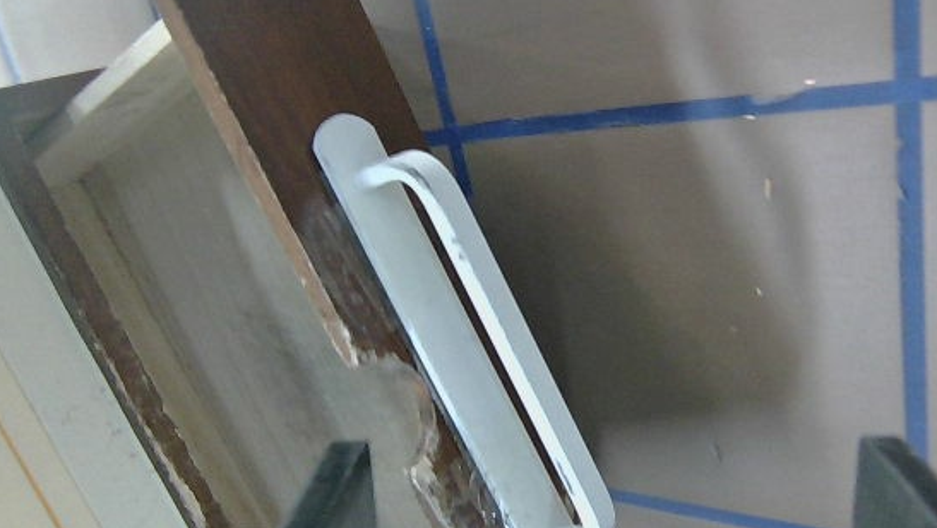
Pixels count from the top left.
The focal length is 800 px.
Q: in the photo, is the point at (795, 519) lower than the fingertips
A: yes
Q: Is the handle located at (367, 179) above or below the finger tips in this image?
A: above
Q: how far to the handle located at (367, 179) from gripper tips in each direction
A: left: 3.1 inches, up: 1.6 inches, forward: 4.9 inches
